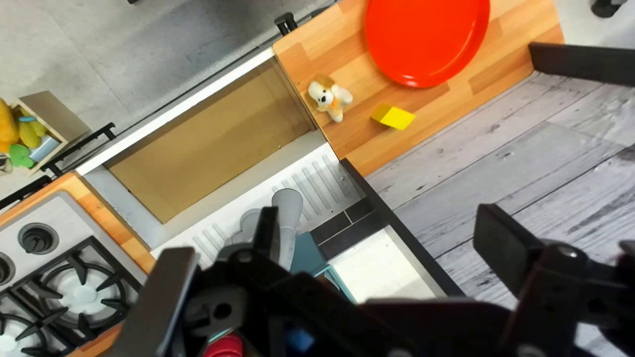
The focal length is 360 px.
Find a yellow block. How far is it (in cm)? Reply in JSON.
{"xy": [393, 117], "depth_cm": 50.1}
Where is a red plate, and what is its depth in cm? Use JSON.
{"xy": [424, 32], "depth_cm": 49.7}
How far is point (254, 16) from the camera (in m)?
0.978
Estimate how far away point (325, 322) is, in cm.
8.1
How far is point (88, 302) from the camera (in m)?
0.550
